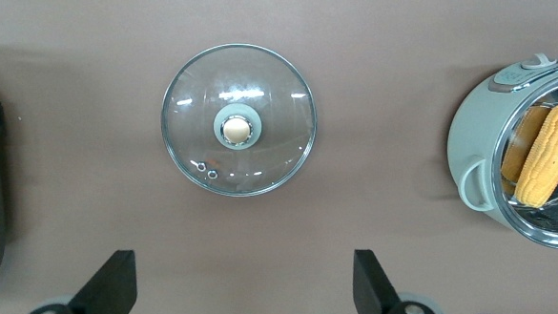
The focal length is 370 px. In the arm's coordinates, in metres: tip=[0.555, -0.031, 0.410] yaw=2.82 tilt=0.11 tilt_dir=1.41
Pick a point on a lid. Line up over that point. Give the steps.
Lid: at (238, 121)
Spot straight below the gripper: (257, 107)
Gap right in the picture ≈ -0.026 m
Gap up in the picture ≈ -0.010 m
Picture right, in the arm's axes = (cos(yaw), sin(yaw)) = (cos(2.82), sin(2.82)) = (-0.949, 0.316)
Picture up, in the arm's axes = (-sin(yaw), cos(yaw)) = (-0.316, -0.949)
Move = gap right × picture right + gap up × picture up = -0.026 × (-0.949, 0.316) + (-0.010) × (-0.316, -0.949) = (0.028, 0.001) m
Target = tip + move = (0.555, -0.031) + (0.028, 0.001) = (0.583, -0.030) m
Length of the move = √(0.028² + 0.001²) = 0.028 m
Already lined up (within 0.02 m)? 0.028 ≥ 0.02, so no
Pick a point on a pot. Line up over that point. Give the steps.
Pot: at (481, 148)
Spot straight below the gripper: (257, 107)
Gap right in the picture ≈ 0.303 m
Gap up in the picture ≈ -0.049 m
Picture right, in the arm's axes = (cos(yaw), sin(yaw)) = (cos(2.82), sin(2.82)) = (-0.949, 0.316)
Picture up, in the arm's axes = (-sin(yaw), cos(yaw)) = (-0.316, -0.949)
Move = gap right × picture right + gap up × picture up = 0.303 × (-0.949, 0.316) + (-0.049) × (-0.316, -0.949) = (-0.272, 0.142) m
Target = tip + move = (0.555, -0.031) + (-0.272, 0.142) = (0.283, 0.111) m
Length of the move = √((-0.272)² + 0.142²) = 0.307 m
Already lined up (within 0.02 m)? 0.307 ≥ 0.02, so no
